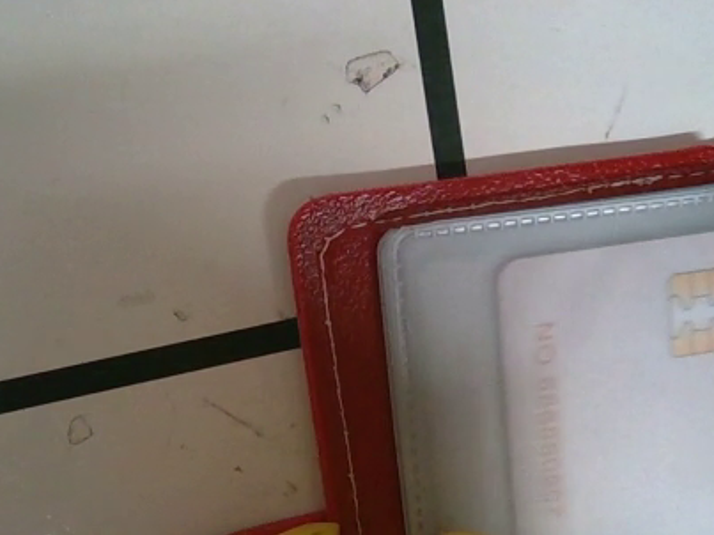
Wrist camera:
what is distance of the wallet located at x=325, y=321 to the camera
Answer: Approx. 86 mm.
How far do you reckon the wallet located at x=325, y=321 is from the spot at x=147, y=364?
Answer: Approx. 22 mm.
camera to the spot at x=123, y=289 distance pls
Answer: Approx. 85 mm.
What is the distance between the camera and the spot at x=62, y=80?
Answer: Approx. 80 mm.
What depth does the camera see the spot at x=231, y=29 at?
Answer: Approx. 82 mm.
